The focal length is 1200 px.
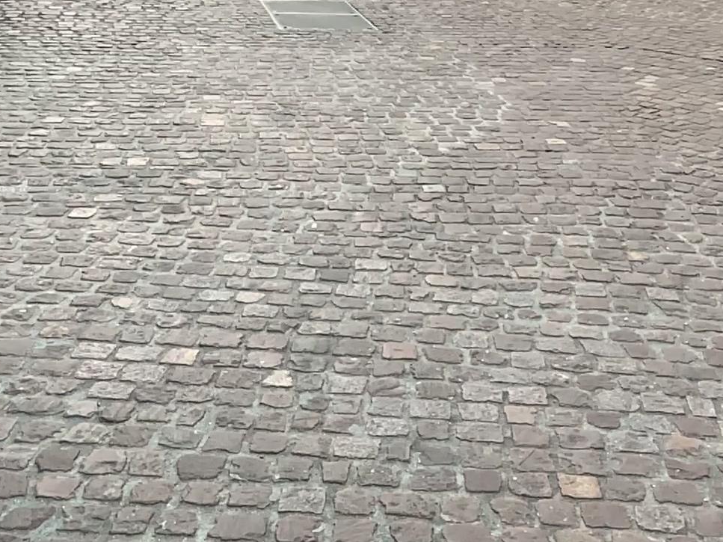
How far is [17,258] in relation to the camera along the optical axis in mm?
3777

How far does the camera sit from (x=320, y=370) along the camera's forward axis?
3.09 meters

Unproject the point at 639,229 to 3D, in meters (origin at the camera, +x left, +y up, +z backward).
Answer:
(-1.02, 0.15, -4.32)

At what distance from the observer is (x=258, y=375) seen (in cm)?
304

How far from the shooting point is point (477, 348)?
3264mm

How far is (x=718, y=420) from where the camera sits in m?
2.89

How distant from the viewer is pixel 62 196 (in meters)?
4.37

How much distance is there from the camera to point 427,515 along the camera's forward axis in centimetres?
246

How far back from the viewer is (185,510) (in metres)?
2.46

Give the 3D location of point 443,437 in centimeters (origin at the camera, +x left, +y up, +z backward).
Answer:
(-19, -38, -277)

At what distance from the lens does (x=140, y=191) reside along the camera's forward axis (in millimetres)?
4476

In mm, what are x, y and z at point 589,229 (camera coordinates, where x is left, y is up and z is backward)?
(-828, 148, -4307)
